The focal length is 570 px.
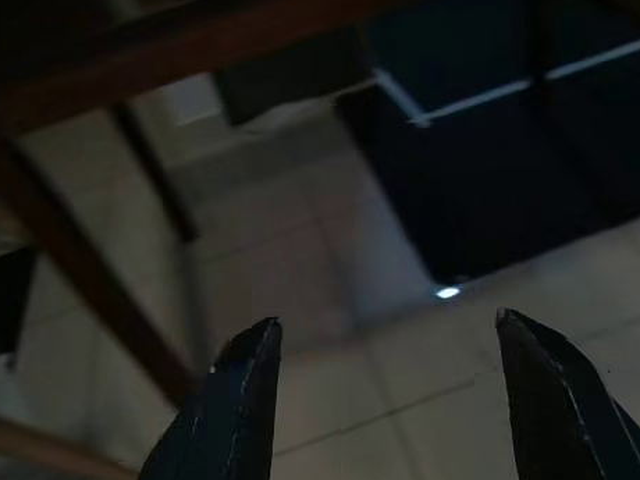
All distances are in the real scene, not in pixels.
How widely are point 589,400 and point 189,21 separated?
0.500 m

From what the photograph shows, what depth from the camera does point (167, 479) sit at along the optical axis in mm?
69

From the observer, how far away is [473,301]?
100.2 centimetres

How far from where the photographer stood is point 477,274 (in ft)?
3.410

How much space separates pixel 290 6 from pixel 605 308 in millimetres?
732

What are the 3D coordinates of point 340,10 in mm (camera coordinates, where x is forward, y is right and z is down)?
(527, 19, -213)

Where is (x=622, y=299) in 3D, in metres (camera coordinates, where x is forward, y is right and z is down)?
(0.923, 0.515, 0.102)

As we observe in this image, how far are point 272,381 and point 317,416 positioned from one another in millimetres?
879

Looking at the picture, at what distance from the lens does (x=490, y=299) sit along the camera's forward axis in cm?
99.4

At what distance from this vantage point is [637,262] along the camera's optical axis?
96.5 cm

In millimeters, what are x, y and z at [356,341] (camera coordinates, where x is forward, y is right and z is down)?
(1012, 67, 185)

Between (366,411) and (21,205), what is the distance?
23.41 inches

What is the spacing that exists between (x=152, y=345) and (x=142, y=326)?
0.121 ft

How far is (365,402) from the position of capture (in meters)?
0.927

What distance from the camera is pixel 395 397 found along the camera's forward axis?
91.8 cm

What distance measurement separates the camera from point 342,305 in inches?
42.50

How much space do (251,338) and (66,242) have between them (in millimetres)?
611

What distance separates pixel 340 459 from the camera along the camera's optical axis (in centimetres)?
87.3
